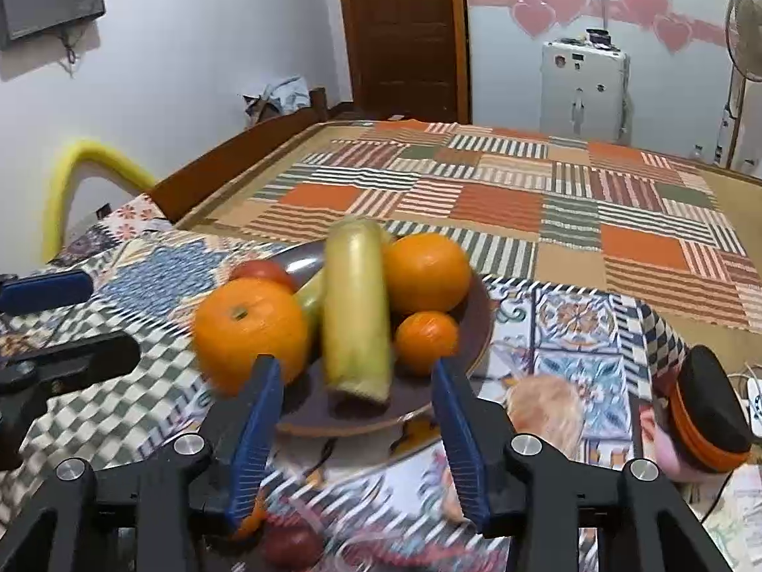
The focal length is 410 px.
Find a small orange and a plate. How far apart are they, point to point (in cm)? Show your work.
Small orange: at (426, 338), depth ≈ 21.8 cm
Plate: at (316, 409), depth ≈ 21.6 cm
Difference in the image plane ≈ 7.2 cm
Depth difference = 21.8 - 21.6 = 0.2 cm
Straight-line distance = √(difference in the image plane² + depth difference²) = √(7.2² + 0.2²) = 7.2 cm
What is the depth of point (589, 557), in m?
0.133
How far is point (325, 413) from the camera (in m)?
0.213
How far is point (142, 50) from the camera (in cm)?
127.2
